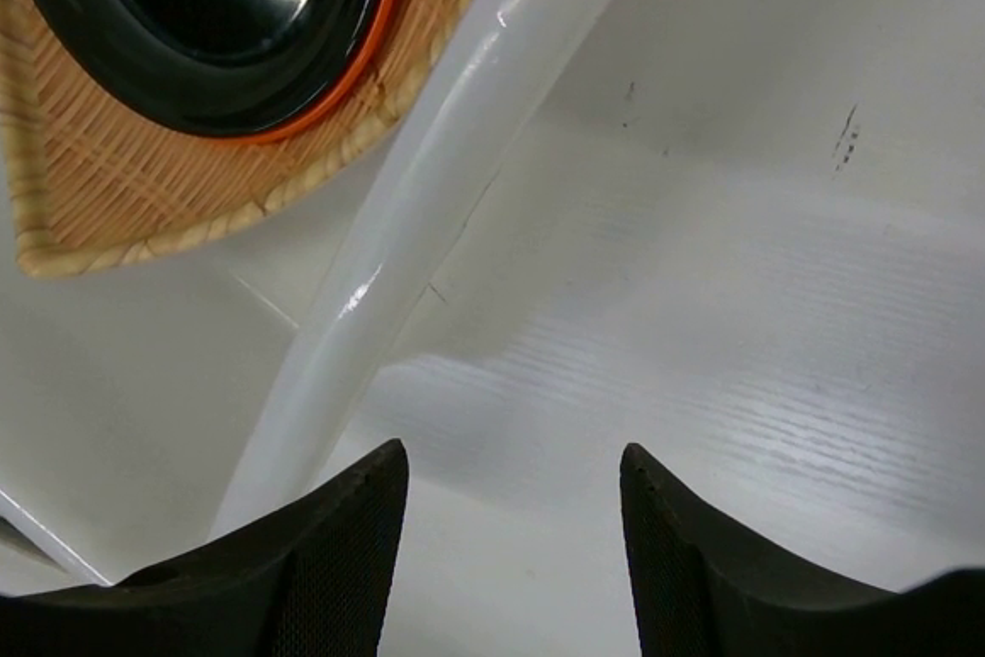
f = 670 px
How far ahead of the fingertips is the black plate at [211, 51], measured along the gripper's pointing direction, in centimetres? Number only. 15.1
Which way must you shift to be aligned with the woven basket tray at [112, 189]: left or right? left
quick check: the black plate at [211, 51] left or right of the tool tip left
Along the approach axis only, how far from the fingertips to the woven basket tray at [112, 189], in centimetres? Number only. 13.3
